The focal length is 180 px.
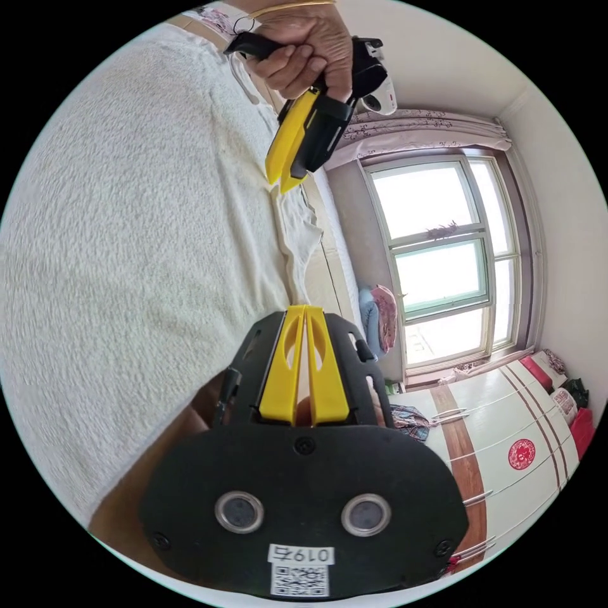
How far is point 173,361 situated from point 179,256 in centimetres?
7.5

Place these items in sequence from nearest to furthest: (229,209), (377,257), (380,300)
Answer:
1. (229,209)
2. (380,300)
3. (377,257)

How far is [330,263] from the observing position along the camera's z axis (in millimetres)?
716

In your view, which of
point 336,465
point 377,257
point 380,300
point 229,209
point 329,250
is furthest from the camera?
point 377,257

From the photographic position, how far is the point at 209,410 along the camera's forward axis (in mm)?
110

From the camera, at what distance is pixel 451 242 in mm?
2107

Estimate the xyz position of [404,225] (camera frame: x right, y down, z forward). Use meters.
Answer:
(1.541, -1.334, 2.294)

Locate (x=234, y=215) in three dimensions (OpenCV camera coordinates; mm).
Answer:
(-80, -110, 174)

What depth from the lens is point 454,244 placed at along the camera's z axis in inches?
83.41

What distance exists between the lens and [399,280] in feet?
8.125

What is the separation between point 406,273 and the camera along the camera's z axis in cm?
250.6

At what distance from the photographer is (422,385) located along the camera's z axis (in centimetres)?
271.2

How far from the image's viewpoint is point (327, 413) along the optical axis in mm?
60

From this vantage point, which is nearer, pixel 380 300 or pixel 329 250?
pixel 329 250

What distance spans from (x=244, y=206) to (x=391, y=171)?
3.139 meters

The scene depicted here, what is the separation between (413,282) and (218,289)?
303.4 centimetres

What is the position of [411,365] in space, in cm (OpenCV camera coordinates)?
(201.3, 99.1, 287.3)

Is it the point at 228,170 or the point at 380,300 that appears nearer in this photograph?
the point at 228,170

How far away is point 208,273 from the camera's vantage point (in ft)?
0.434

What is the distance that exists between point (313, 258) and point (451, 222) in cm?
302.4

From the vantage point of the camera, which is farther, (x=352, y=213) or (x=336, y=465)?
(x=352, y=213)

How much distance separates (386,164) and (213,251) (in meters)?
3.211

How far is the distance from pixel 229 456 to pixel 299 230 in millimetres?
418
